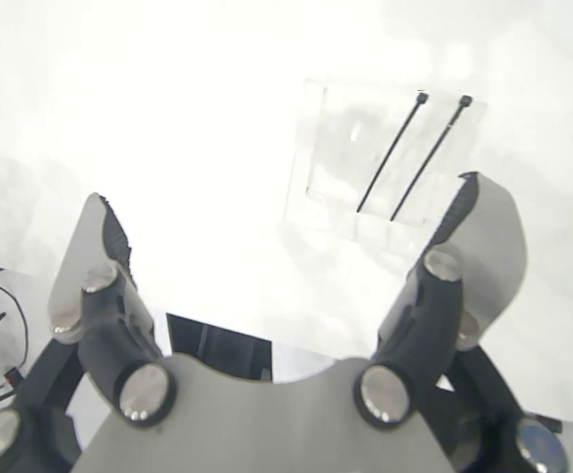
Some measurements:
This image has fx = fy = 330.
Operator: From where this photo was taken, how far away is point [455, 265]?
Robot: 0.07 m
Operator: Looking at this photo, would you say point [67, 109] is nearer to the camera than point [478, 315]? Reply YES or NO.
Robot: NO
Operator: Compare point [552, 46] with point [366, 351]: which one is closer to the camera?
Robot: Point [552, 46]
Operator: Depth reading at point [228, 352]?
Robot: 0.90 m
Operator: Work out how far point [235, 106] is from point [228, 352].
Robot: 0.80 m
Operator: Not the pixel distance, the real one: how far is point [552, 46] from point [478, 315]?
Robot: 0.17 m
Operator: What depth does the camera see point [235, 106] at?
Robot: 0.23 m
